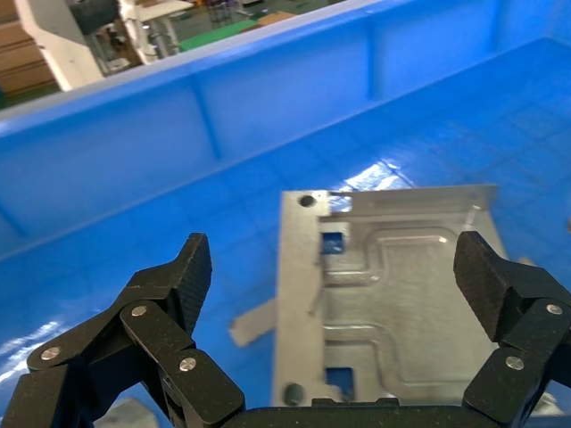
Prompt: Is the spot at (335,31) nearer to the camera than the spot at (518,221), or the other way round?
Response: spot at (518,221)

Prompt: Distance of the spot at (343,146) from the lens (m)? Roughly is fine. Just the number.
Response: 0.27

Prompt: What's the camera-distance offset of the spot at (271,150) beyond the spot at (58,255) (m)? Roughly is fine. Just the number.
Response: 0.04

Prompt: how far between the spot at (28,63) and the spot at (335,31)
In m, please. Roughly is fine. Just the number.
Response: 2.06

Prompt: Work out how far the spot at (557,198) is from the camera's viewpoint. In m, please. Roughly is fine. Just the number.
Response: 0.22

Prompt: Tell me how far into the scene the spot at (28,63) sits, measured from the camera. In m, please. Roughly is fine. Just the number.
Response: 1.82

